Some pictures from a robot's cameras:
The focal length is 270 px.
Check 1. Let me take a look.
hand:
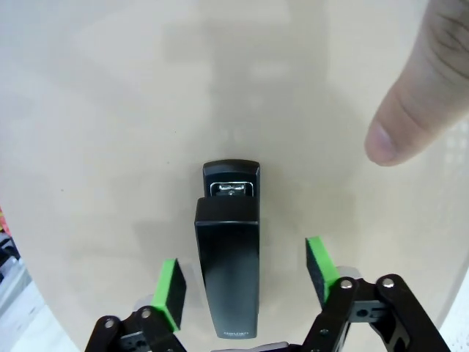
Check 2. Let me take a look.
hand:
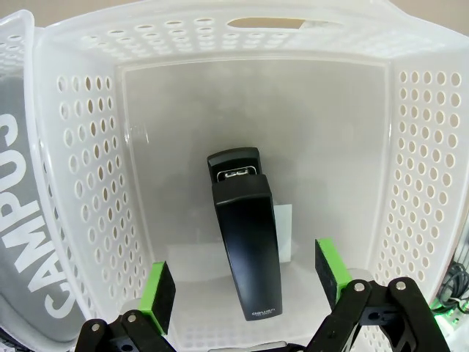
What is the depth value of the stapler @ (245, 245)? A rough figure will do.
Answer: 0.14 m.
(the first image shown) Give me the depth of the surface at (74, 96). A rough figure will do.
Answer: 0.13 m.
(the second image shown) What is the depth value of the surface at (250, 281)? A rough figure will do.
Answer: 0.16 m.
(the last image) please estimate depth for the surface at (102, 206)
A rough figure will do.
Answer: 0.13 m.
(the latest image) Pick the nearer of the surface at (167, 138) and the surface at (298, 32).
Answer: The surface at (298, 32).
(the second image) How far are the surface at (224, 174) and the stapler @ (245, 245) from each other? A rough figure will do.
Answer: 0.05 m.
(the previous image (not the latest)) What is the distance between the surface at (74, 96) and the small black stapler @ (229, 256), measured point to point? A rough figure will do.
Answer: 0.12 m.
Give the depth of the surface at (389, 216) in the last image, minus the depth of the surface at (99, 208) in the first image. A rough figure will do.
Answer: 0.03 m.
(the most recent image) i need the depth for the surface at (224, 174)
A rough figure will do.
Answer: 0.16 m.
